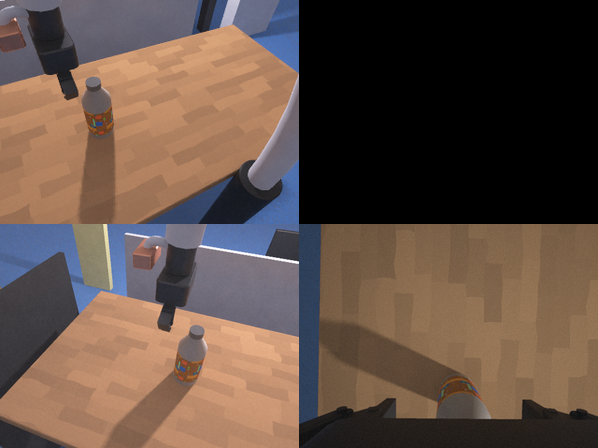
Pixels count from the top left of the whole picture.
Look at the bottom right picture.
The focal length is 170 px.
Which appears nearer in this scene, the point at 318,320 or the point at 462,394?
the point at 462,394

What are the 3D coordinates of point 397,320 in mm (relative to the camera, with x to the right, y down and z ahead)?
(-87, -27, 287)

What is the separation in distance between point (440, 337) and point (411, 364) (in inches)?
2.71

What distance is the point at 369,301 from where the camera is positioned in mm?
286

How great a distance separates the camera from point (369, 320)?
0.286 m

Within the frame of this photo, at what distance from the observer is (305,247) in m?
1.000

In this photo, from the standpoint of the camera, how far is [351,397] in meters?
0.289

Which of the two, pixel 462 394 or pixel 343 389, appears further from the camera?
pixel 343 389

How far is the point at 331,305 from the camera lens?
0.934 ft

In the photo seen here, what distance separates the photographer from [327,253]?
283 millimetres

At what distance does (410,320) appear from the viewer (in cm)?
28.7

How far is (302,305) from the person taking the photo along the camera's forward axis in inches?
39.67

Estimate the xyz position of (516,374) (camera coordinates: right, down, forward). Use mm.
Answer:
(119, 67, 293)

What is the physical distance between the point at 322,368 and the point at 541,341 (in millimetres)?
379

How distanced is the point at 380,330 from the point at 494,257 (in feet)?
0.756

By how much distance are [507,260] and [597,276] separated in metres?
0.158

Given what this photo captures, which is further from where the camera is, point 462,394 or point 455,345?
point 455,345
